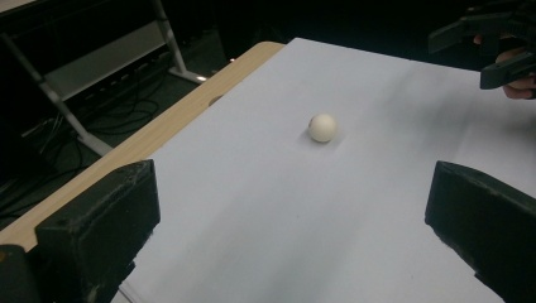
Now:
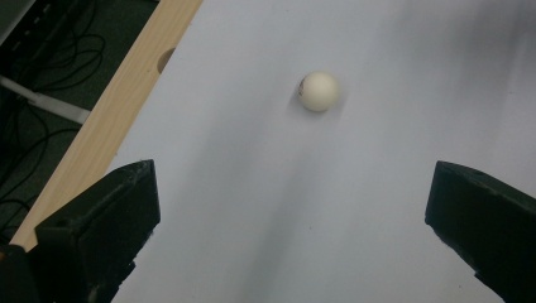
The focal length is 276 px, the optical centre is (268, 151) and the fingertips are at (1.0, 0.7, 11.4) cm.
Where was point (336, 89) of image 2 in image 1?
[337, 126]
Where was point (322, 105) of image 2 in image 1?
[326, 137]
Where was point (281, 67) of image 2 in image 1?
[299, 114]
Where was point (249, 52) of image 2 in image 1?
[278, 102]
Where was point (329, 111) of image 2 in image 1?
[331, 143]
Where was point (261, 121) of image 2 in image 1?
[276, 144]
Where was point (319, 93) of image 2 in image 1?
[323, 126]
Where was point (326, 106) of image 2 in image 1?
[329, 138]
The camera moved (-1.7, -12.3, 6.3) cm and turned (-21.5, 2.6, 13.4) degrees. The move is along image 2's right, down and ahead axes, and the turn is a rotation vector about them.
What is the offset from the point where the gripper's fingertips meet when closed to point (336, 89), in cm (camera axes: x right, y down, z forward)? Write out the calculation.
Match in image 1: (337, 126)
Lens distortion: small
Corrected for the turn = (337, 126) rotated by (21.5, -2.6, -13.4) degrees = (310, -2)
Disparity in y = -2 - 89 = -91 px
Pixels from centre = -2 - 151 = -153 px
Depth = (focal length * move down - pixels from centre * move ahead) / disparity = (276 * (-12.3) - (-153) * 6.3) / (-91) = (-3394.8 - (-963.9)) / (-91) = -2430.9 / (-91) = 26.7 cm
Right of the camera: about 6.7 cm
Down from the camera: about -6.1 cm
From the fingertips = (right, down, depth) - fingertips = (6.7, -6.1, 26.7) - (1.0, 0.7, 11.4) = (5.7, -6.8, 15.3) cm
Between the fingers? no
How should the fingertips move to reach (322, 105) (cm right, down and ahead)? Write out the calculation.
Match in image 1: (326, 137)
Lens distortion: small
Corrected for the turn = (326, 137) rotated by (21.5, -2.6, -13.4) degrees = (300, 14)
Disparity in y = 14 - 105 = -91 px
Pixels from centre = 14 - 151 = -137 px
Depth = (focal length * move down - pixels from centre * move ahead) / disparity = (276 * (-12.3) - (-137) * 6.3) / (-91) = (-3394.8 - (-863.1)) / (-91) = -2531.7 / (-91) = 27.8 cm
Right of the camera: about 5.6 cm
Down from the camera: about -4.7 cm
From the fingertips = (right, down, depth) - fingertips = (5.6, -4.7, 27.8) - (1.0, 0.7, 11.4) = (4.6, -5.4, 16.4) cm
Between the fingers? no
